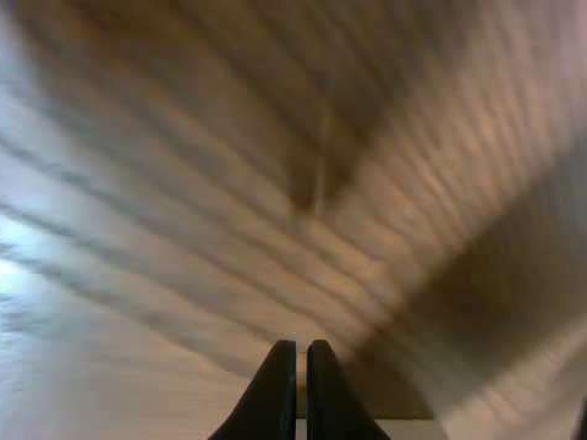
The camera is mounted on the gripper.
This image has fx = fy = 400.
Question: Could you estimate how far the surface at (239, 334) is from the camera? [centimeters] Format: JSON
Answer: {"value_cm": 14}

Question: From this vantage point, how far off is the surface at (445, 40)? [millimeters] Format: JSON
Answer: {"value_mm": 93}

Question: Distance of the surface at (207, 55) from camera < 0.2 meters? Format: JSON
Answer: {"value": true}

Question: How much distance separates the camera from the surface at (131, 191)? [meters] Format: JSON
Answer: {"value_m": 0.09}

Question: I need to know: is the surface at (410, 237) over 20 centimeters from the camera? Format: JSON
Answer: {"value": false}

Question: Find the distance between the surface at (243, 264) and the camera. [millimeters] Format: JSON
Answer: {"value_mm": 117}

